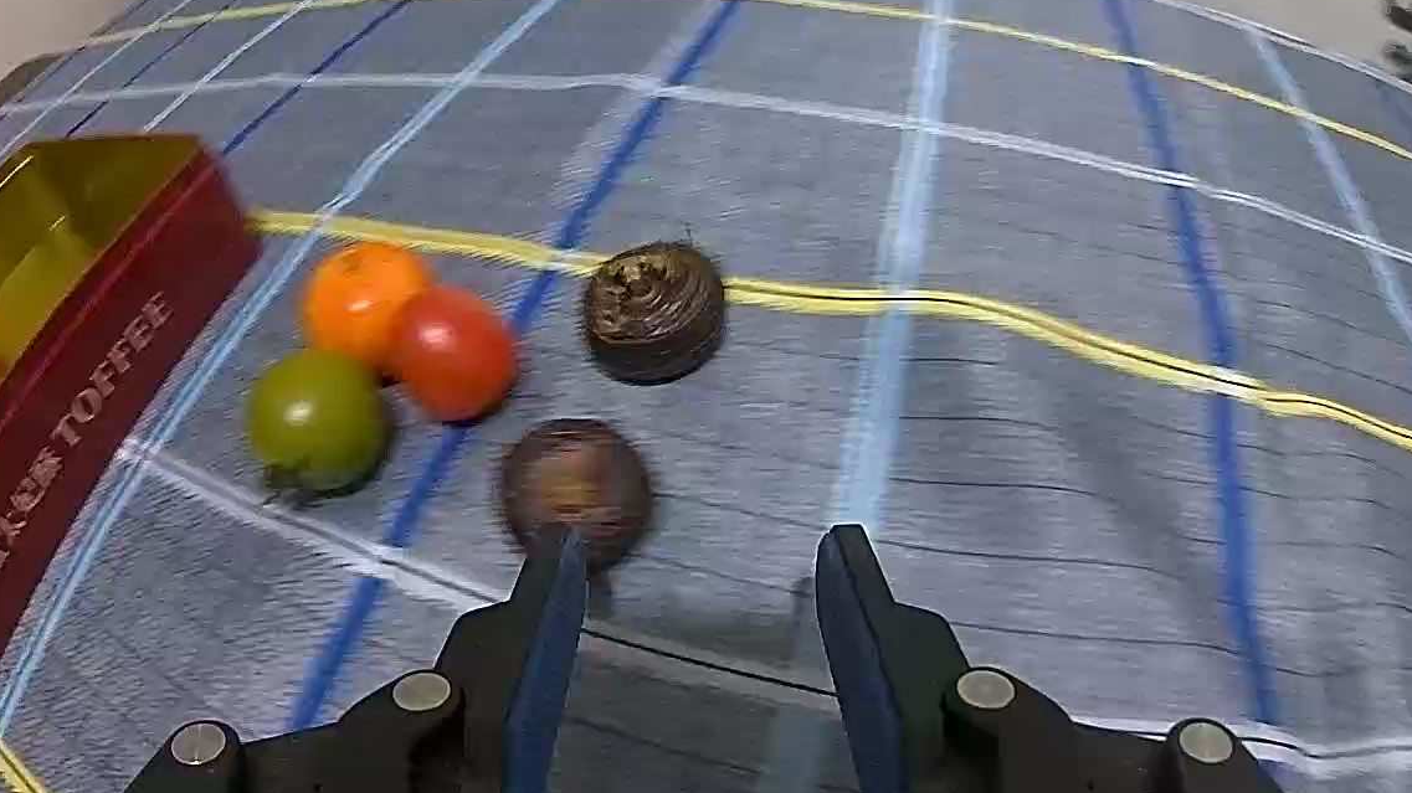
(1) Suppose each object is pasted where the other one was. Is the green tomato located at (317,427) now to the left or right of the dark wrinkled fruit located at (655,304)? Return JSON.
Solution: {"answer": "right"}
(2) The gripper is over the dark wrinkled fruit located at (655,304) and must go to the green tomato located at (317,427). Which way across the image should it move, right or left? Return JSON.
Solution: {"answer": "left"}
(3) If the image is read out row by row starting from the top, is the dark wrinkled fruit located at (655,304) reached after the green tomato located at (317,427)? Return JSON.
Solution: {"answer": "no"}
